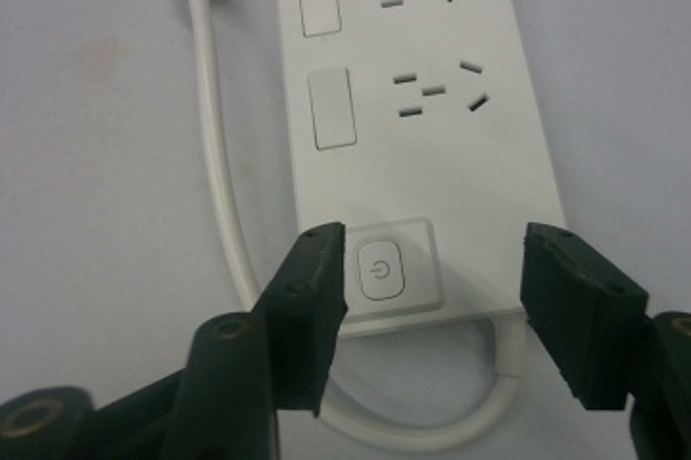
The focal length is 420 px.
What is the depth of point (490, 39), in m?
0.15
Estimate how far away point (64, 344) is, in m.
0.16
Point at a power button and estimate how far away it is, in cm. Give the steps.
Position in the image: (379, 261)
Opposite edges: (377, 243), (384, 298)
Apparent span = sqrt((384 - 377)^2 + (298 - 243)^2) = 55 px
True span: about 1.7 cm
Depth = focal length * true span / apparent span = 420 * 1.7 / 55 = 13.0 cm
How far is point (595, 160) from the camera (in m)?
0.16
